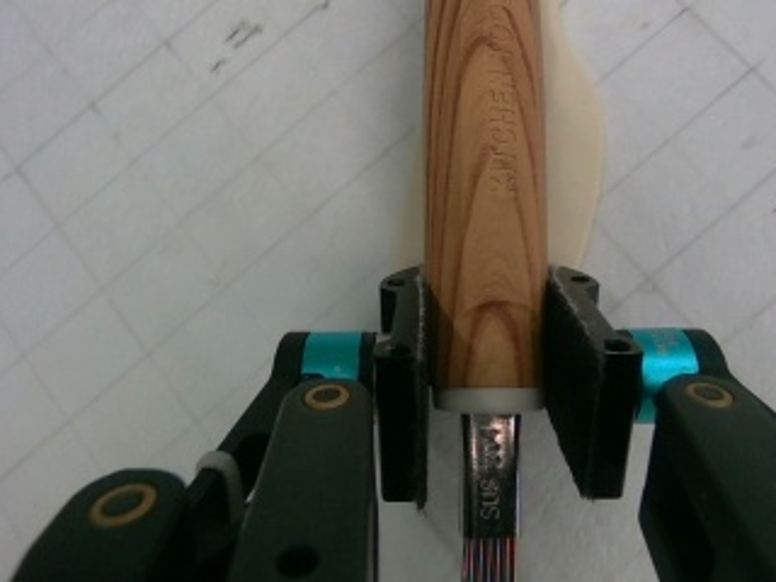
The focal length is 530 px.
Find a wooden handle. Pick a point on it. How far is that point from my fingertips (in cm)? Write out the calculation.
Where the fingertips would meet: at (472, 320), depth ≈ 11.2 cm
Wooden handle: at (483, 71), depth ≈ 8.2 cm
Forward = object depth - fingertip depth = 8.2 - 11.2 = -3.0 cm
Right of the fingertips ≈ -0.1 cm
Down from the fingertips ≈ -4.0 cm
Distance = √(forward² + right² + down²) = √((-3.0)² + (-0.1)² + (-4.0)²) = 5.0 cm
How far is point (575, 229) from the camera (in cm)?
11.1
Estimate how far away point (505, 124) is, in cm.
8.1
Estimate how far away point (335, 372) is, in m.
0.07
